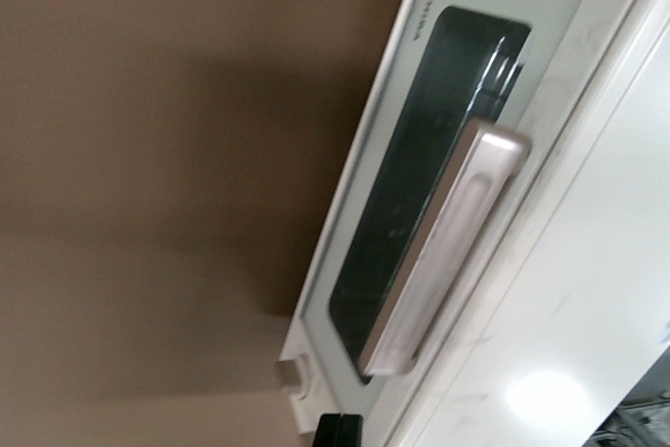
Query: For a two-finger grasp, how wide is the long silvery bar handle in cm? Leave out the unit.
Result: 2.6
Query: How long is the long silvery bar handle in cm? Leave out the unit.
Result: 13.2
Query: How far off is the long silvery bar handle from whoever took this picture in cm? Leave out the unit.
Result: 19.9
